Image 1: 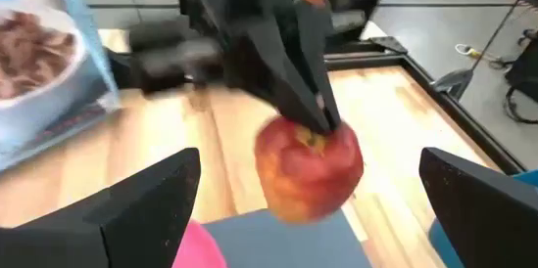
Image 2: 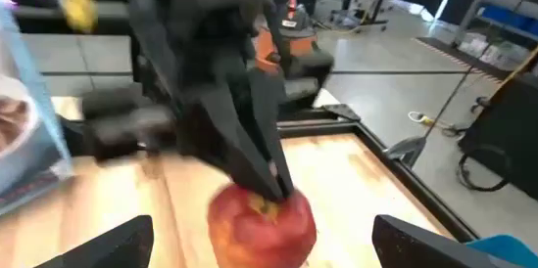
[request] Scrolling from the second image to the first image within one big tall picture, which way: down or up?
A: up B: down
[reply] B
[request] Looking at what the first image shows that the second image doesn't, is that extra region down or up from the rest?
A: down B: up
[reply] A
